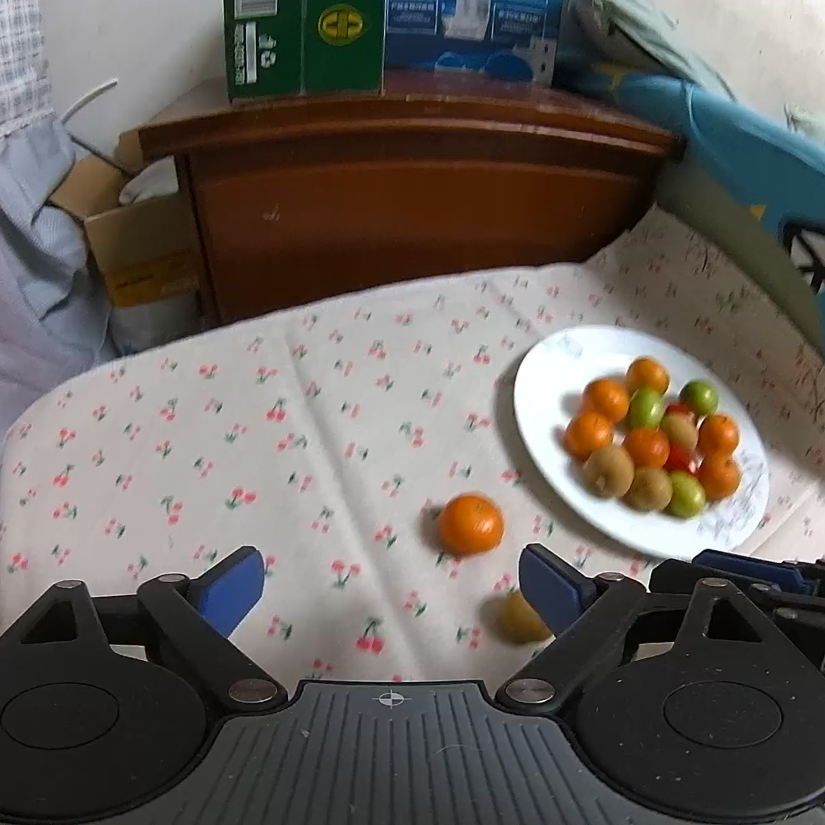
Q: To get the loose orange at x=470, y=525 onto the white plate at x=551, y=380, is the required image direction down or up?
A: up
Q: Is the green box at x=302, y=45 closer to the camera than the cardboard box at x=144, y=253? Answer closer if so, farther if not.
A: closer
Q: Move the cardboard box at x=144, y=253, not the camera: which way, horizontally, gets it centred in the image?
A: right
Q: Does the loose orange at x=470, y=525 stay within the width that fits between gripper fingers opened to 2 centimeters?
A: No
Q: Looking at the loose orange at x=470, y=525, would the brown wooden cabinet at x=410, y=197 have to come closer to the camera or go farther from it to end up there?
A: closer
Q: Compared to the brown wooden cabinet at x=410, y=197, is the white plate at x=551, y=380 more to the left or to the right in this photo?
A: right
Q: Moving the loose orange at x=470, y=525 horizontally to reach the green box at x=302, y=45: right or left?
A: left
